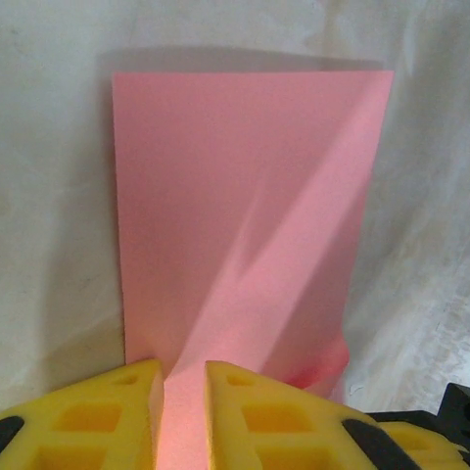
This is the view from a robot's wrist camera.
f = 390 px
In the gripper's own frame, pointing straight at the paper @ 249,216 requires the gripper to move up.
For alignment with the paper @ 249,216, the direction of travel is right.
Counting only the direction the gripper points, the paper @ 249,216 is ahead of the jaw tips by 0.8 inches.
